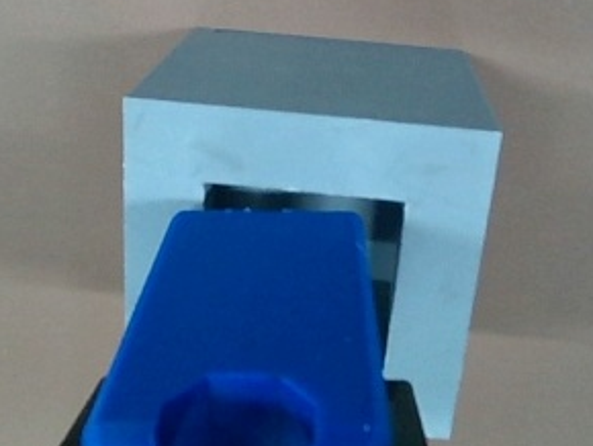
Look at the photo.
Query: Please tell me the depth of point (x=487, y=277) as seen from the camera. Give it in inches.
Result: 11.4 inches.
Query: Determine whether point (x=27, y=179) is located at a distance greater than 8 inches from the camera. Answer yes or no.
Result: Yes.
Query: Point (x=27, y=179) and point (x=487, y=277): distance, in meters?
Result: 0.170 meters.
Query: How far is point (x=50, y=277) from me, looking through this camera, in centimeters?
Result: 30.2 centimeters.
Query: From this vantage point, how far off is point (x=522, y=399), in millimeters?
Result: 311 millimeters.
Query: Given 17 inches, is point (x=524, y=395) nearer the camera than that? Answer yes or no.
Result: Yes.
